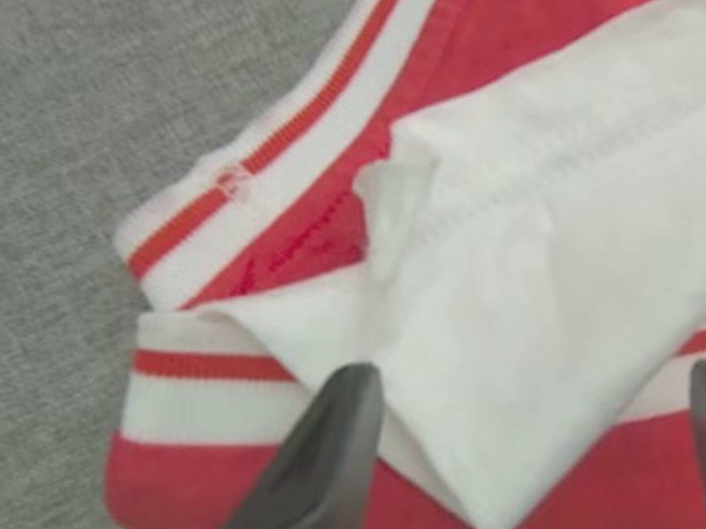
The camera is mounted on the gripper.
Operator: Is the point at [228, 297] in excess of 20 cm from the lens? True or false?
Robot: false
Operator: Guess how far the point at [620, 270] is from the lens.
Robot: Somewhere near 11 cm.
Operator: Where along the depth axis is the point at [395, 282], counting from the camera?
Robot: 11 cm, roughly.
